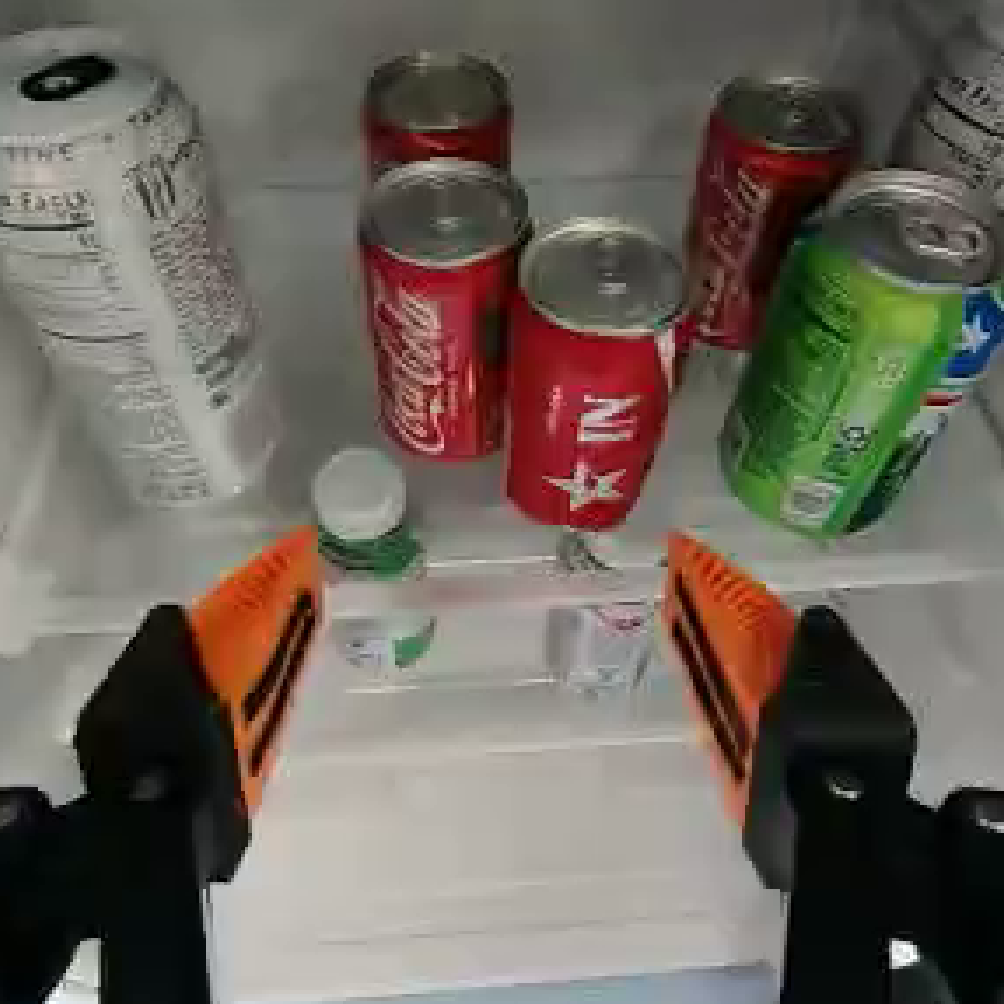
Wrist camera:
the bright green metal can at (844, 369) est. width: 5.2 centimeters
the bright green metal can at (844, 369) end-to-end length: 12.5 centimeters
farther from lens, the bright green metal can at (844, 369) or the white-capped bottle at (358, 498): the white-capped bottle
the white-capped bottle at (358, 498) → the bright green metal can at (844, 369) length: 20.5 centimeters
